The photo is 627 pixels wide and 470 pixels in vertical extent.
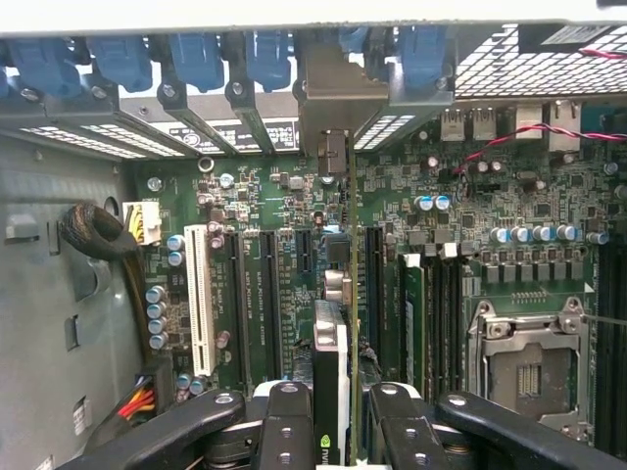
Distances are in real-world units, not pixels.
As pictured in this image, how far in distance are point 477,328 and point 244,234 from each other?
0.468 feet

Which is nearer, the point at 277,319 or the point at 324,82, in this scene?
the point at 324,82

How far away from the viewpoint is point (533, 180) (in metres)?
0.226

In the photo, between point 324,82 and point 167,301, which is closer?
point 324,82

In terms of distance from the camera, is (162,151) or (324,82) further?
(162,151)

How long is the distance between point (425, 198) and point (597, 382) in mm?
162

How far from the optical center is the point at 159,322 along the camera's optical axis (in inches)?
8.75

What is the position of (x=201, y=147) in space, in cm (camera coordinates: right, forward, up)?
(-5.7, 19.8, 4.8)

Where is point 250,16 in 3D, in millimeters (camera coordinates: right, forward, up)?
(-12, 74, 44)

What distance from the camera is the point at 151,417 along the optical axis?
20.9 cm

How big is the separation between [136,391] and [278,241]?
11.0 cm

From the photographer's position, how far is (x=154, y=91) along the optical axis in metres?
0.114

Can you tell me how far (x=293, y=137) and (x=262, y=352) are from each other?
129 millimetres

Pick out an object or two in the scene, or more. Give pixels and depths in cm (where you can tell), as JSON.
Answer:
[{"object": "gpu", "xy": [332, 343]}, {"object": "processor socket", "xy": [529, 368], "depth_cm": 23.6}, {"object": "motherboard", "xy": [459, 196], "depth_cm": 22.8}, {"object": "blue clips", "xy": [196, 60], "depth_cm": 10.0}]

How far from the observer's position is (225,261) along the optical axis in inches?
8.83

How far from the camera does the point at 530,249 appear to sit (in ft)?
0.759

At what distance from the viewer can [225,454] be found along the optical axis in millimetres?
88

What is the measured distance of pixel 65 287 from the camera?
16.5 cm
